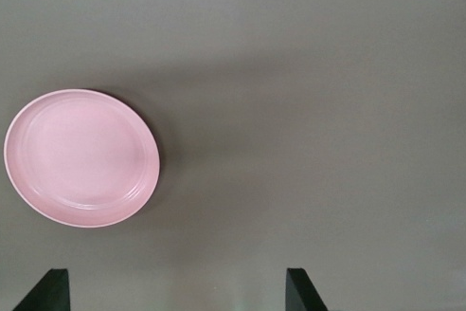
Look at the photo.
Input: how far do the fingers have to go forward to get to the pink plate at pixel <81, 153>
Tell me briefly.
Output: The approach depth from the fingertips to the pink plate at pixel <81, 153> is about 33.0cm.
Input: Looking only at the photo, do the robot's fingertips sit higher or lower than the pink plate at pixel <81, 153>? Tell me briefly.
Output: In the photo, the robot's fingertips appear lower than the pink plate at pixel <81, 153>.
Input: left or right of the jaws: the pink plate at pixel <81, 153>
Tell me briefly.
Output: Compared with the jaws, the pink plate at pixel <81, 153> is off to the left.
